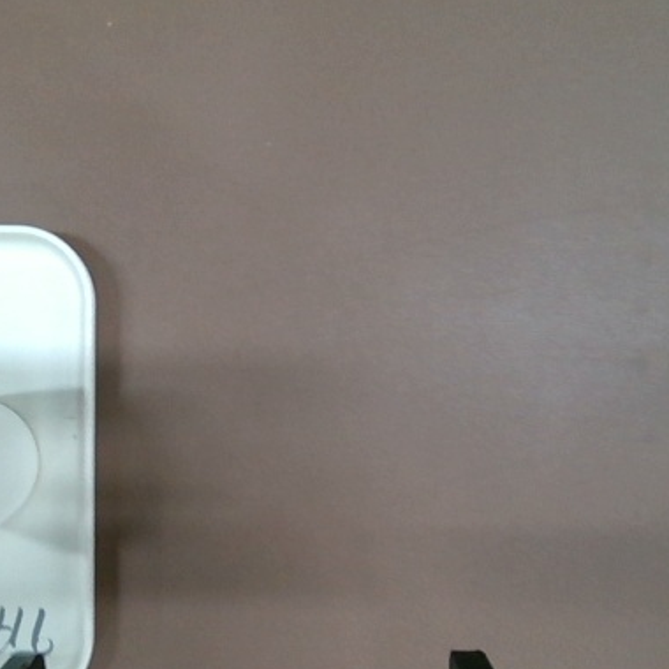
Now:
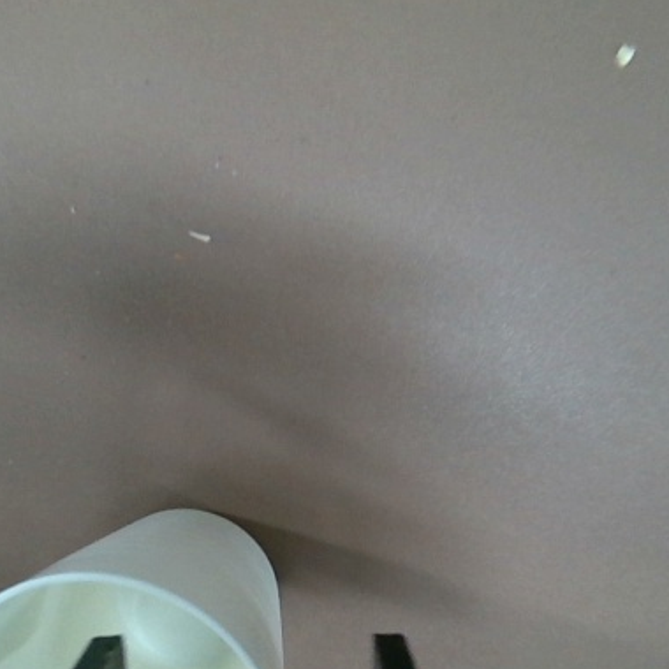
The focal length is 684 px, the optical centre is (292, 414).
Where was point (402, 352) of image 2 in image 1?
out of view
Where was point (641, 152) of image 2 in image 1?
out of view
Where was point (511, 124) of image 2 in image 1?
out of view
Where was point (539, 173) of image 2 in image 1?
out of view
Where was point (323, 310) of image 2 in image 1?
out of view
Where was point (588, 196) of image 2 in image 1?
out of view
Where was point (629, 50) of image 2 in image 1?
out of view
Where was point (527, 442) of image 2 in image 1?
out of view
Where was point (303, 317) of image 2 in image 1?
out of view
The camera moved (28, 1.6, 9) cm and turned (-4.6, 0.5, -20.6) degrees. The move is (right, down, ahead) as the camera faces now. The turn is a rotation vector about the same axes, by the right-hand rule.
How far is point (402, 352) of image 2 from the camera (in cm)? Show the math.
Same point in image 1: out of view, so can't triangulate
Depth ≈ 19.8 cm
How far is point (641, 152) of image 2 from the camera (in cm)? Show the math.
Same point in image 1: out of view, so can't triangulate
Depth ≈ 18.5 cm
